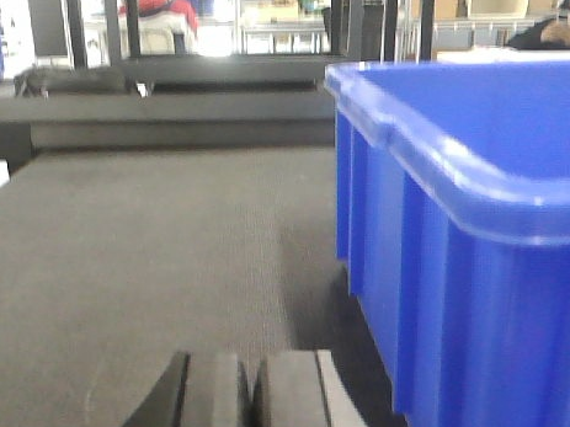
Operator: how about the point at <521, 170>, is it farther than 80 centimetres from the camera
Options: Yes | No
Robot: No
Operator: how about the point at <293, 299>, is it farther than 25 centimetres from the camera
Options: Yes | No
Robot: Yes
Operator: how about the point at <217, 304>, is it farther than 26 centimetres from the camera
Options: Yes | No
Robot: Yes
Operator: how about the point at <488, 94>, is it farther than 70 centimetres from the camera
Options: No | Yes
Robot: No
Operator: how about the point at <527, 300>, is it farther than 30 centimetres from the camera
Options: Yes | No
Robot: No
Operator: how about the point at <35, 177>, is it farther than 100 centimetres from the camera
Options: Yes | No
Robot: No
